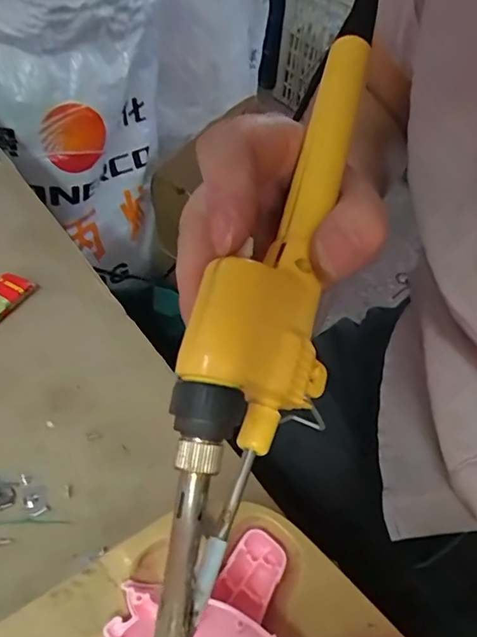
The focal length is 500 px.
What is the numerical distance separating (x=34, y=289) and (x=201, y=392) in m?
0.230

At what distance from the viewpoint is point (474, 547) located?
24.5 cm

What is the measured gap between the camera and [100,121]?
2.123ft

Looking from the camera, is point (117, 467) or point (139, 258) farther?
point (139, 258)

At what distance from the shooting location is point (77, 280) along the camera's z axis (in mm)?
335

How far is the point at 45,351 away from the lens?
0.296m

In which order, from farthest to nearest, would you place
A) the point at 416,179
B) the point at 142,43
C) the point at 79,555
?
the point at 142,43 → the point at 416,179 → the point at 79,555

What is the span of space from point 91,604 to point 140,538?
2.5 centimetres

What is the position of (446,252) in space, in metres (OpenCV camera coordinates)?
(0.092, -0.029, 0.220)

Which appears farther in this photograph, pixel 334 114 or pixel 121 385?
pixel 121 385

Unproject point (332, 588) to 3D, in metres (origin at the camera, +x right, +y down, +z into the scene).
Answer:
(0.036, 0.104, 0.186)

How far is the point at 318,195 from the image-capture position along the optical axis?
168 mm

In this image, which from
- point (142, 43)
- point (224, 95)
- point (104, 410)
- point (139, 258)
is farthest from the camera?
point (224, 95)

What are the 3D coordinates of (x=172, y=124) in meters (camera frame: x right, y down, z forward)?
(-0.118, -0.345, 0.925)

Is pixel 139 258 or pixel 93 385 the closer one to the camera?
pixel 93 385

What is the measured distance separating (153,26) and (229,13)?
35.3 cm

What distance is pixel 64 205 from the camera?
69.0 centimetres

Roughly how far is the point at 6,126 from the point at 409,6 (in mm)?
521

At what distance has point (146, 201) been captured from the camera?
825 millimetres

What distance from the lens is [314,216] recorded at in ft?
0.540

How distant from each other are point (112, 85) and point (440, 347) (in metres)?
0.547

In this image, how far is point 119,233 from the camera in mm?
772

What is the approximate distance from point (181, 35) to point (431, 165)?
0.732 m
